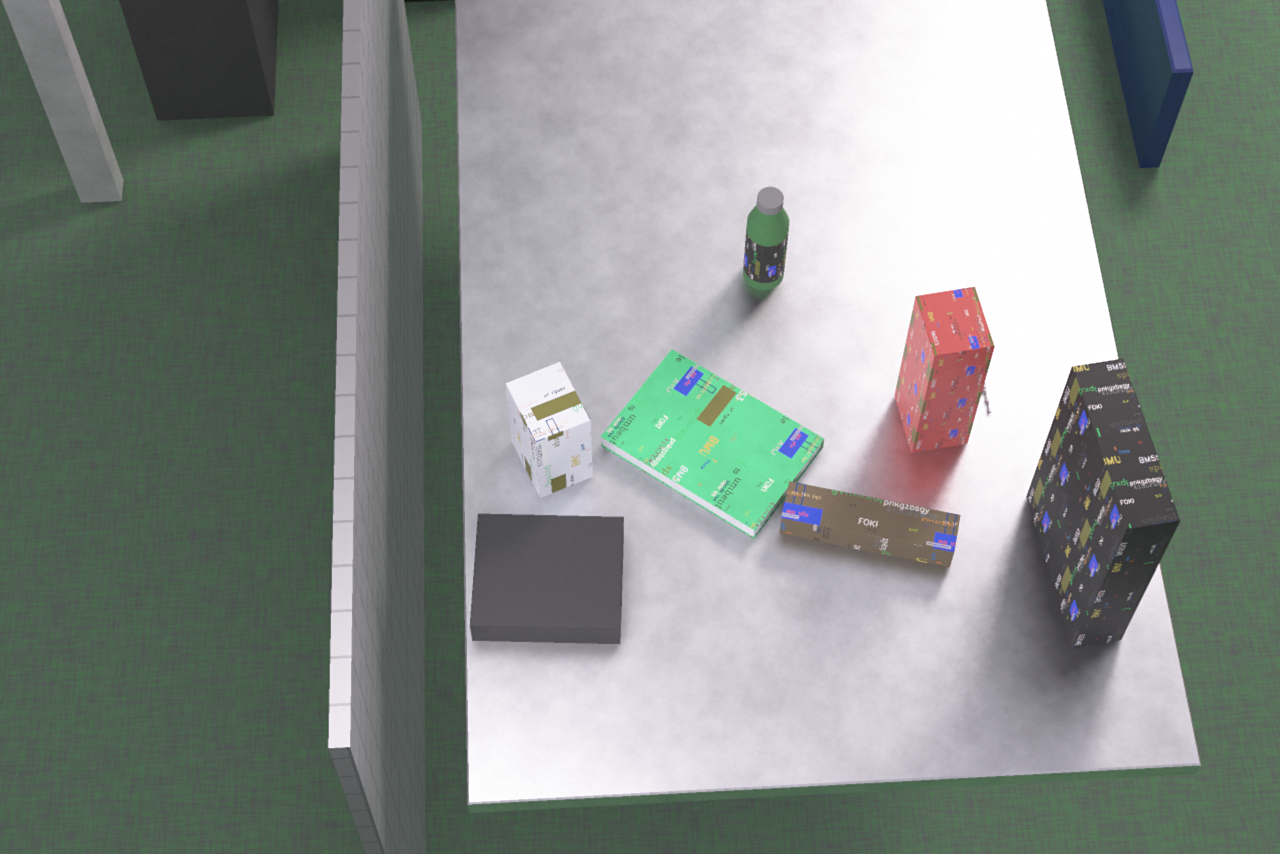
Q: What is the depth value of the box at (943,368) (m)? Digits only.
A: 2.16
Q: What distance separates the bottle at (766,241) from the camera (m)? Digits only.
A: 2.34
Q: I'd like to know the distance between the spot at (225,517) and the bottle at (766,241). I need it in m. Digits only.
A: 1.02
